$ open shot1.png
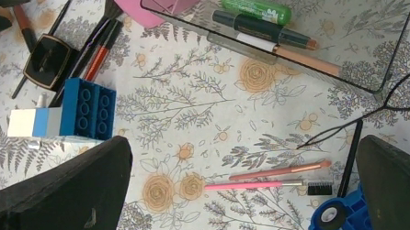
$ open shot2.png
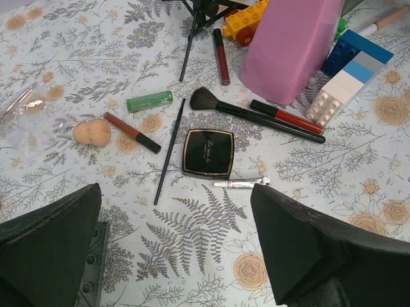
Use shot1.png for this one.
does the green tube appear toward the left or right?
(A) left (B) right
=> B
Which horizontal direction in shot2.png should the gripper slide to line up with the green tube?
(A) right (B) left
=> B
